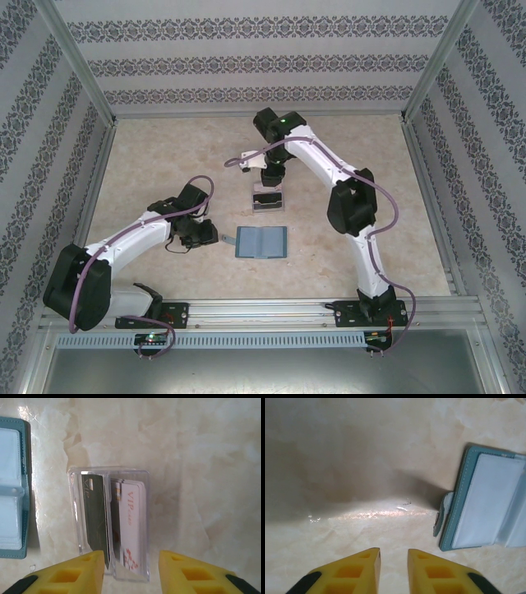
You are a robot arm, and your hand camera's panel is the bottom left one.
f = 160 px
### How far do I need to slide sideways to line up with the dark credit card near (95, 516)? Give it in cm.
3.5 to the left

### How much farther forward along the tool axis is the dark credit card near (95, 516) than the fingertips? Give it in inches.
2.7

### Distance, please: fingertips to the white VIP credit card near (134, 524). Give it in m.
0.047

